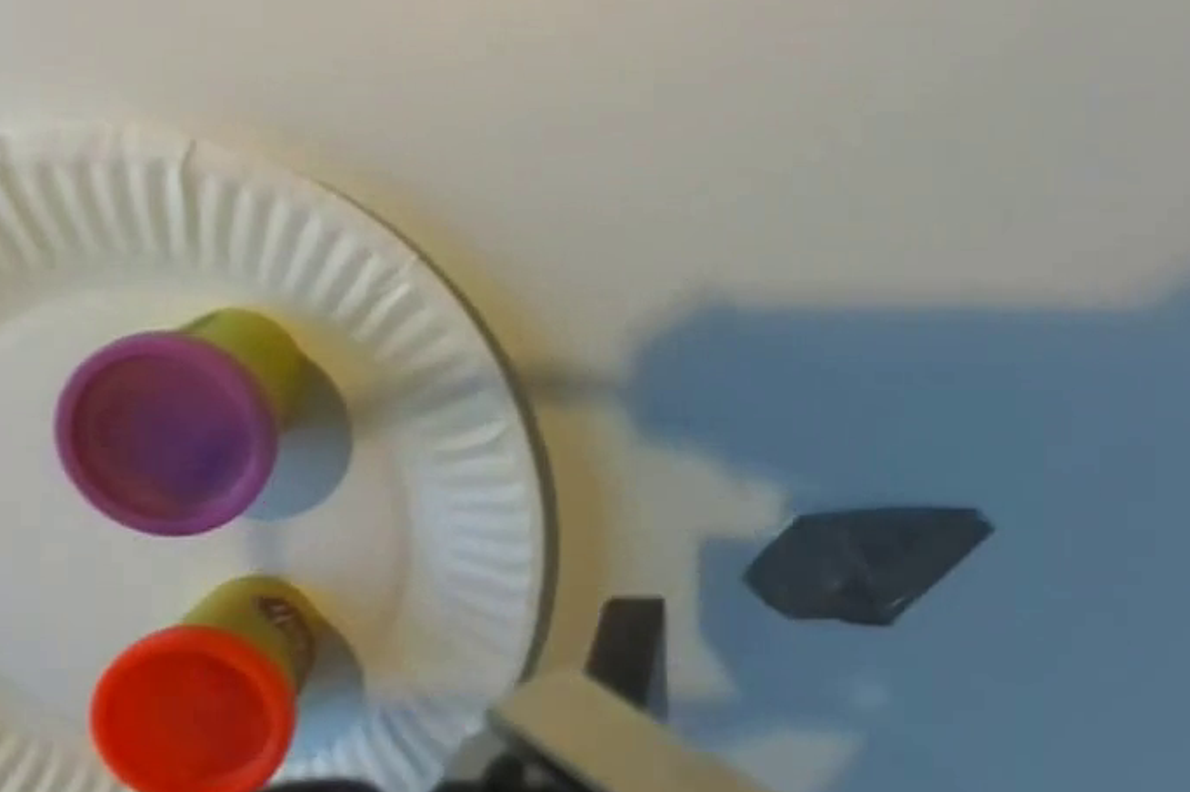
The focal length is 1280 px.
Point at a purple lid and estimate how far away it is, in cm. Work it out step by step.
Pixel: (164, 422)
Edge pixels: (102, 513), (229, 355)
Size in the image = sqrt((229 - 102)**2 + (513 - 355)**2) = 203 px
Physical size ~ 5.1 cm
Depth = focal length * physical size / size in the image = 1280 * 5.1 / 203 = 32.2 cm
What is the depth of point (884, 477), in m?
0.379
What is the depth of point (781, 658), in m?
0.400
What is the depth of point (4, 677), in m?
0.382
